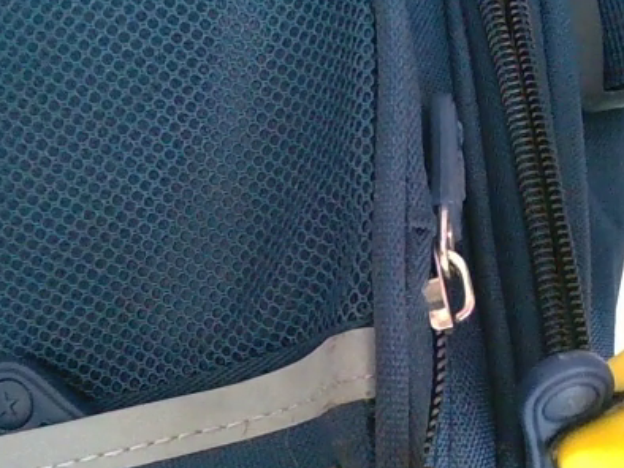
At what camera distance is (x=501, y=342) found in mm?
107

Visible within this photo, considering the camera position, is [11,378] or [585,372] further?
[11,378]

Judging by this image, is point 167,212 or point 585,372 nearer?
point 585,372

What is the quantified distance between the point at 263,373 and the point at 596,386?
0.053 m

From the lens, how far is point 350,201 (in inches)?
3.86

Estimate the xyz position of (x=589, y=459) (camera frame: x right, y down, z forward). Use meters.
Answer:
(0.039, 0.032, 0.082)

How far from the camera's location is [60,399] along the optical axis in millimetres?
117

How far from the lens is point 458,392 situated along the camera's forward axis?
0.102 metres

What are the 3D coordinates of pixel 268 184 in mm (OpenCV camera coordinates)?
(-7, -9, 113)

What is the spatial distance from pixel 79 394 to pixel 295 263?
0.050m

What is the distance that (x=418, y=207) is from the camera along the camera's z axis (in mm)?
98

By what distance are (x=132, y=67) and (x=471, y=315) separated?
0.250 feet

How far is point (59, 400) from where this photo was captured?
0.117 meters

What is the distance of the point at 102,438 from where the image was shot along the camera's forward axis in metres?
0.114

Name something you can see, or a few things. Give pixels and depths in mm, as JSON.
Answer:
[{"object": "metal slider", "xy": [448, 288], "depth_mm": 98}]

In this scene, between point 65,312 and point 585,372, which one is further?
point 65,312

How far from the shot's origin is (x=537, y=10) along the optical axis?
0.381ft
